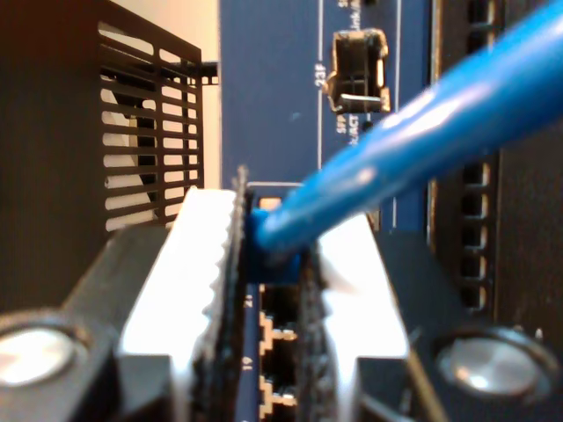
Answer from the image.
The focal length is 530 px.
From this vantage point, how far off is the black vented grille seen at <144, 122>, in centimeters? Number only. 39.6
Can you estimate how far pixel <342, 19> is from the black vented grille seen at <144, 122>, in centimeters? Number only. 31.4
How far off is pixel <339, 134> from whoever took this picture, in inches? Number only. 4.2
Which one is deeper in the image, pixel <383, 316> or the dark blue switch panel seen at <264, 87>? dark blue switch panel seen at <264, 87>
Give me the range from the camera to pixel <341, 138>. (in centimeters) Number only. 10.8
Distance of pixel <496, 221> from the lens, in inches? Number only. 3.7
